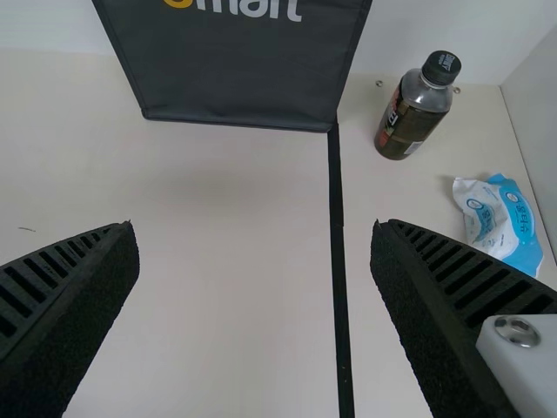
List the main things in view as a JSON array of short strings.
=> ["dark bottle with a black cap", "blue and white packet", "dark panel with white lettering", "black strip", "two black gripper fingers"]
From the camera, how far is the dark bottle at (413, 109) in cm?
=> 42.3 cm
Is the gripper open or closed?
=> The gripper is open.
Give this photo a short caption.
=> Gripper's view of a pale work surface
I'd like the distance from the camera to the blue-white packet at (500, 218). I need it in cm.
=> 42.6 cm
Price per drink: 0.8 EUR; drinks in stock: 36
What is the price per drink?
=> The price per drink is 0.8 EUR.
